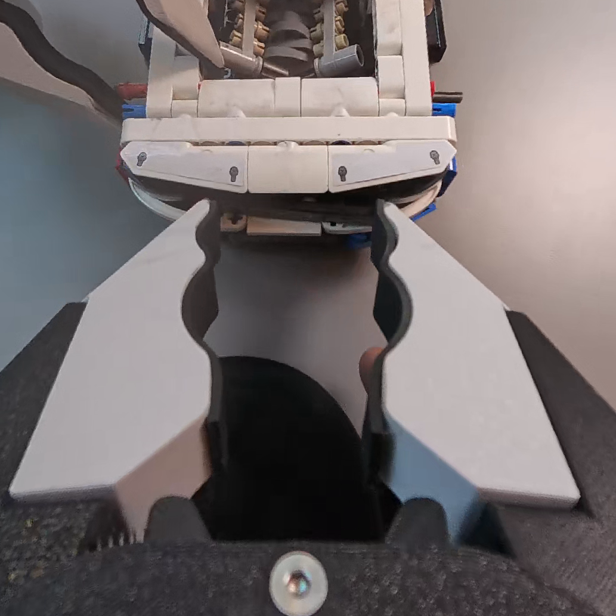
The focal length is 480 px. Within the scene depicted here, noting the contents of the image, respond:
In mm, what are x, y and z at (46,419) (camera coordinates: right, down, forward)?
(-39, 15, 73)

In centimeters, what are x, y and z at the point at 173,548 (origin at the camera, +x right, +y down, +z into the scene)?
(-1.5, 2.5, 5.6)

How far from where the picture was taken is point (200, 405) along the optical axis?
7.5 centimetres

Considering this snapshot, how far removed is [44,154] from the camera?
183 mm

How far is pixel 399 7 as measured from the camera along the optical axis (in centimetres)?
14.7

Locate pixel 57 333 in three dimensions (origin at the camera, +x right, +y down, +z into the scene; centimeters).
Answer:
(-4.5, 0.3, 8.6)

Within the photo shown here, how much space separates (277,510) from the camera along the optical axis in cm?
14.5

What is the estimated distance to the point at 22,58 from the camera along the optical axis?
0.13m

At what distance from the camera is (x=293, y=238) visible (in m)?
0.18

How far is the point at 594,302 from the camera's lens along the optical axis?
178 mm

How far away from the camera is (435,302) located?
9.5cm

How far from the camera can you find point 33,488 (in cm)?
6.5
